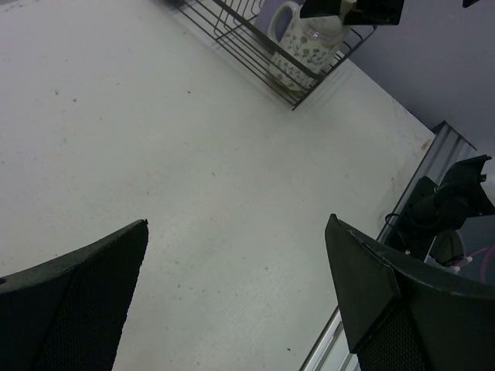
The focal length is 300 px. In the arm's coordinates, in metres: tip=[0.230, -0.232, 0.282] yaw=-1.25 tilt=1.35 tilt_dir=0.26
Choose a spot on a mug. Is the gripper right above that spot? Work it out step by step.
Mug: at (312, 40)
Spot straight below the gripper: (181, 305)
Gap right in the picture ~ 0.146 m
Gap up in the picture ~ 0.380 m
Picture right, in the arm's axes = (cos(yaw), sin(yaw)) = (cos(-1.25), sin(-1.25)) = (0.315, -0.949)
Picture up, in the arm's axes = (-sin(yaw), cos(yaw)) = (0.949, 0.315)
Move = gap right * picture right + gap up * picture up = 0.146 * (0.315, -0.949) + 0.380 * (0.949, 0.315) = (0.407, -0.019) m
Goal = tip + move = (0.230, -0.232) + (0.407, -0.019) = (0.637, -0.251) m
Length of the move = sqrt(0.407**2 + (-0.019)**2) = 0.407 m
Lined up (within 0.02 m)? 0.407 >= 0.02, so no
